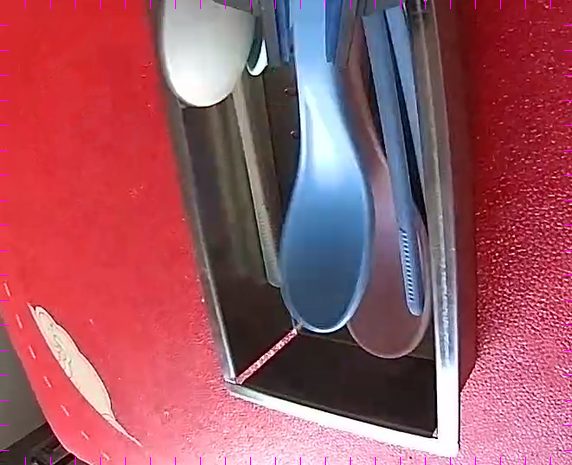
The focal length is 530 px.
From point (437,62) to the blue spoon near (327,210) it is 6 cm.
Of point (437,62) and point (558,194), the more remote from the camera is point (558,194).
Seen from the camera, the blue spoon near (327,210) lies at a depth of 16 cm.
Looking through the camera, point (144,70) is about 23 cm away.
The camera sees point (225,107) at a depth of 19 cm.
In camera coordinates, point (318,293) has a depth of 17 cm.
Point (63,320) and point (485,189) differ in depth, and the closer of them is point (485,189).
